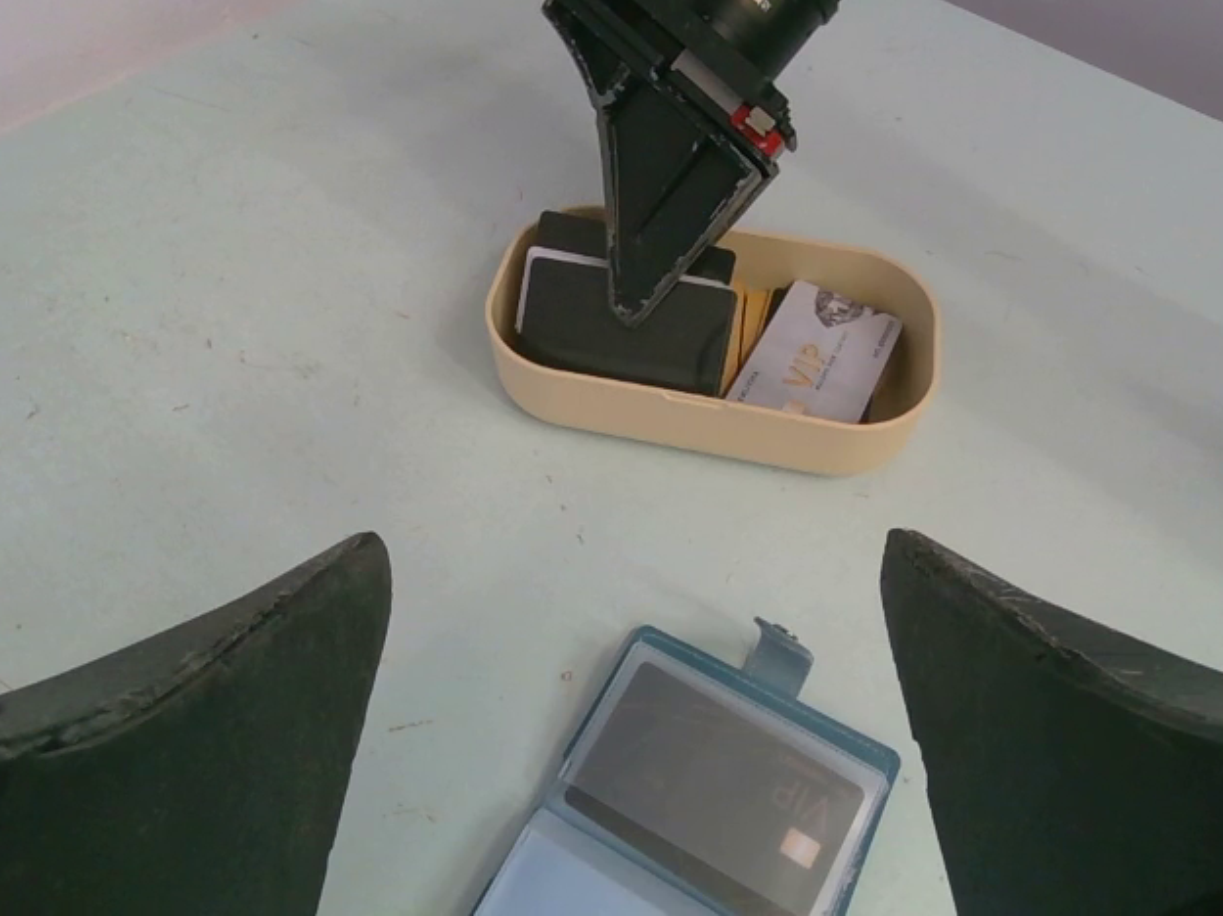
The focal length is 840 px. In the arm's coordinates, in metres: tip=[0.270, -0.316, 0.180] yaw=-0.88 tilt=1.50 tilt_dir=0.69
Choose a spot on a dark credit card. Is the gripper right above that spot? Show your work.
Dark credit card: at (699, 787)
Where the gripper would land: (624, 780)
Error right in the image ≈ 0.024 m
Error up in the image ≈ -0.003 m
Image right, in the arm's axes = (cos(yaw), sin(yaw)) = (cos(-0.88), sin(-0.88)) = (0.637, -0.771)
Image up, in the arm's axes = (-sin(yaw), cos(yaw)) = (0.771, 0.637)
Move = error right × image right + error up × image up = 0.024 × (0.637, -0.771) + (-0.003) × (0.771, 0.637) = (0.013, -0.020) m
Goal = tip + move = (0.270, -0.316) + (0.013, -0.020) = (0.283, -0.336) m
Distance to move = √(0.013² + (-0.020)²) = 0.024 m
Lined up (within 0.02 m)? 0.024 ≥ 0.02, so no
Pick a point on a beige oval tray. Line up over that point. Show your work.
Beige oval tray: at (586, 402)
Where the gripper would land: (624, 780)
Error right in the image ≈ -0.017 m
Error up in the image ≈ 0.143 m
Image right, in the arm's axes = (cos(yaw), sin(yaw)) = (cos(-0.88), sin(-0.88)) = (0.637, -0.771)
Image up, in the arm's axes = (-sin(yaw), cos(yaw)) = (0.771, 0.637)
Move = error right × image right + error up × image up = -0.017 × (0.637, -0.771) + 0.143 × (0.771, 0.637) = (0.099, 0.104) m
Goal = tip + move = (0.270, -0.316) + (0.099, 0.104) = (0.369, -0.212) m
Distance to move = √(0.099² + 0.104²) = 0.144 m
Lined up before the move (within 0.02 m)? 0.144 ≥ 0.02, so no
